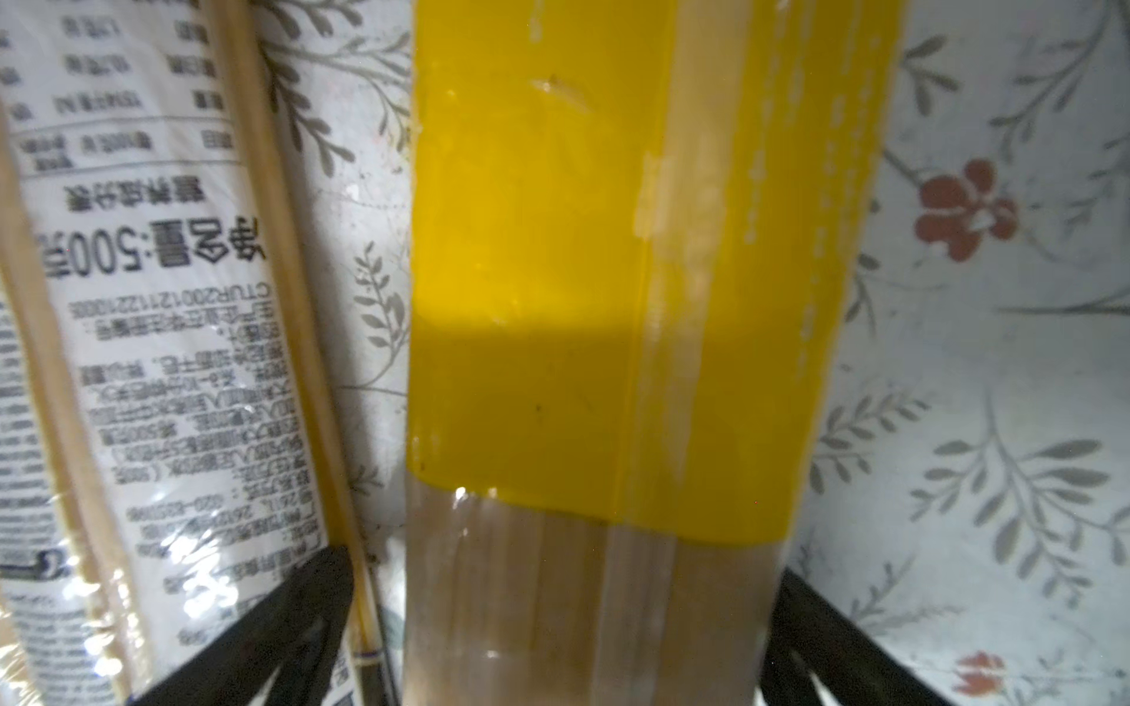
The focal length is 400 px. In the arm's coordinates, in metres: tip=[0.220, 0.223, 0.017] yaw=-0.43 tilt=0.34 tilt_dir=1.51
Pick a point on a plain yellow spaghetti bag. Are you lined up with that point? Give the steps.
Plain yellow spaghetti bag: at (611, 275)
Where the gripper would land: (540, 569)
Offset right in the picture ≈ 0.014 m
Offset up in the picture ≈ 0.065 m
Picture right, in the arm's axes = (cos(yaw), sin(yaw)) = (cos(-0.43), sin(-0.43)) = (0.909, -0.417)
Picture up, in the arm's axes = (-sin(yaw), cos(yaw)) = (0.417, 0.909)
Move = offset right · picture right + offset up · picture up = 0.014 · (0.909, -0.417) + 0.065 · (0.417, 0.909) = (0.040, 0.053) m
Target = tip + move = (0.220, 0.223) + (0.040, 0.053) = (0.260, 0.276) m
Length of the move = √(0.040² + 0.053²) = 0.066 m
Lined up (within 0.02 m)? 0.066 ≥ 0.02, so no
